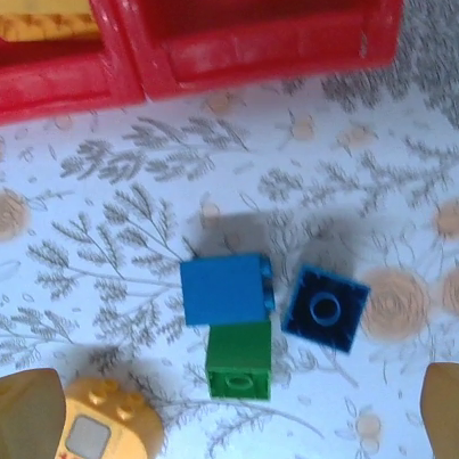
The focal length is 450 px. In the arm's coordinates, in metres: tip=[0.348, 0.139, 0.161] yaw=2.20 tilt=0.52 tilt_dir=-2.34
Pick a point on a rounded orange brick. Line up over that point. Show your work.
Rounded orange brick: at (105, 437)
Going straight down, the gripper lands at: (264, 313)
Offset right in the image ≈ -0.077 m
Offset up in the image ≈ -0.060 m
Image right, in the arm's axes = (cos(yaw), sin(yaw)) = (cos(2.20), sin(2.20)) = (-0.589, 0.808)
Image up, in the arm's axes = (-sin(yaw), cos(yaw)) = (-0.808, -0.589)
Move = offset right · image right + offset up · image up = -0.077 · (-0.589, 0.808) + (-0.060) · (-0.808, -0.589) = (0.094, -0.027) m
New position = tip + move = (0.348, 0.139) + (0.094, -0.027) = (0.442, 0.112) m
Distance to move = √(0.094² + (-0.027)²) = 0.098 m
Already lined up (within 0.02 m)? 0.098 ≥ 0.02, so no
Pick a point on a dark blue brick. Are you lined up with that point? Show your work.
Dark blue brick: at (325, 309)
Going straight down, the gripper lands at: (264, 313)
Offset right in the image ≈ 0.028 m
Offset up in the image ≈ 0.002 m
Image right, in the arm's axes = (cos(yaw), sin(yaw)) = (cos(2.20), sin(2.20)) = (-0.589, 0.808)
Image up, in the arm's axes = (-sin(yaw), cos(yaw)) = (-0.808, -0.589)
Move = offset right · image right + offset up · image up = 0.028 · (-0.589, 0.808) + 0.002 · (-0.808, -0.589) = (-0.018, 0.021) m
New position = tip + move = (0.348, 0.139) + (-0.018, 0.021) = (0.330, 0.160) m
Distance to move = √((-0.018)² + 0.021²) = 0.028 m
Lined up (within 0.02 m)? 0.028 ≥ 0.02, so no
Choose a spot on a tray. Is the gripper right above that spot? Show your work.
Tray: at (246, 42)
Going straight down, the gripper lands at: (264, 313)
Offset right in the image ≈ -0.004 m
Offset up in the image ≈ 0.123 m
Image right, in the arm's axes = (cos(yaw), sin(yaw)) = (cos(2.20), sin(2.20)) = (-0.589, 0.808)
Image up, in the arm's axes = (-sin(yaw), cos(yaw)) = (-0.808, -0.589)
Move = offset right · image right + offset up · image up = -0.004 · (-0.589, 0.808) + 0.123 · (-0.808, -0.589) = (-0.097, -0.076) m
New position = tip + move = (0.348, 0.139) + (-0.097, -0.076) = (0.251, 0.063) m
Distance to move = √((-0.097)² + (-0.076)²) = 0.123 m
Lined up (within 0.02 m)? 0.123 ≥ 0.02, so no
